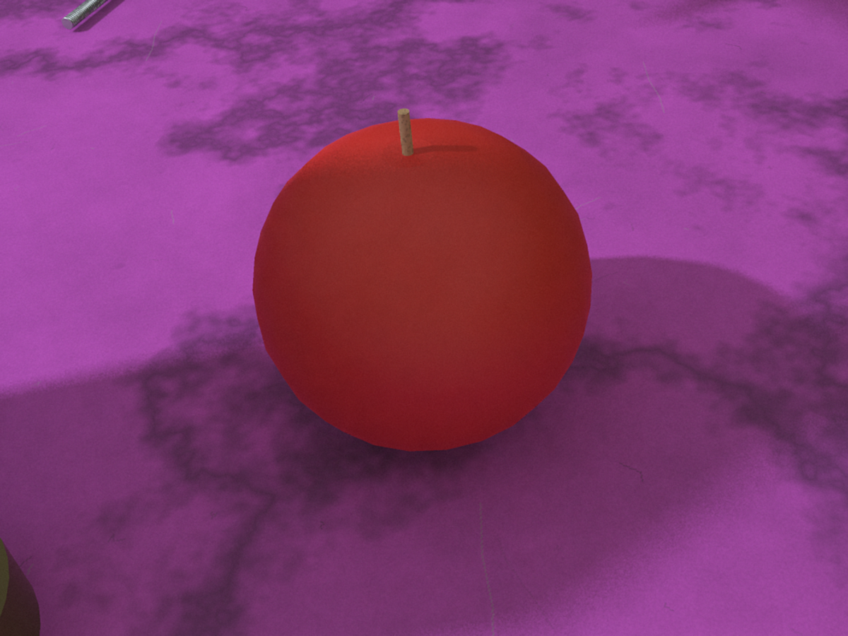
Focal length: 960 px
Less than 3.4 in between the lens and the spot at pixel (516, 240)?
nope
How far away from the viewer does the spot at pixel (610, 573) sit?
~8.4 in
Pick the nearer of the spot at pixel (369, 290) and the spot at pixel (33, 216).
the spot at pixel (369, 290)
What's the camera depth reading for the spot at pixel (846, 219)?
~11.7 in
distance from the spot at pixel (168, 312) to the spot at pixel (802, 165)?
~8.3 in
Let me know the depth of the spot at pixel (168, 312).
~11.5 in
